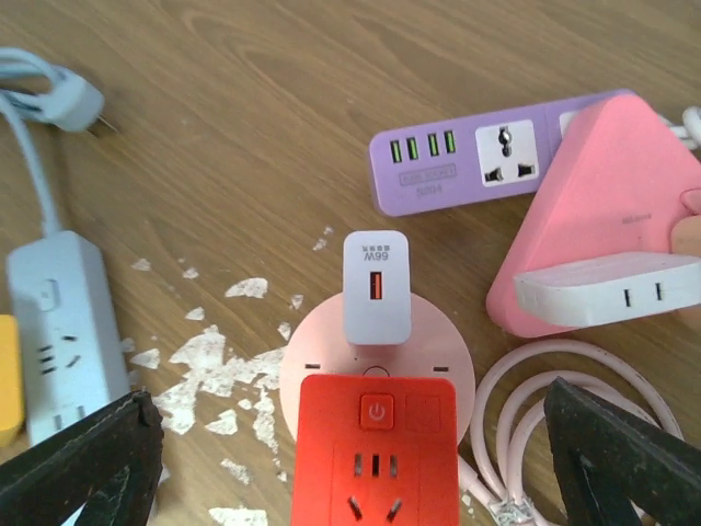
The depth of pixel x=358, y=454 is 15.4 cm.
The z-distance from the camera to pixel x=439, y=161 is 24.4 cm.
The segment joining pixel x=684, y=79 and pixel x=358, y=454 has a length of 33.6 cm.
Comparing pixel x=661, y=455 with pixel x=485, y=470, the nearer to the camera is pixel x=661, y=455.
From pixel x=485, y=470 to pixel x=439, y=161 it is 16.8 cm.
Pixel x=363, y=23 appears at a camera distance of 32.7 cm.
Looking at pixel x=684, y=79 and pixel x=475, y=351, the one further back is pixel x=684, y=79.
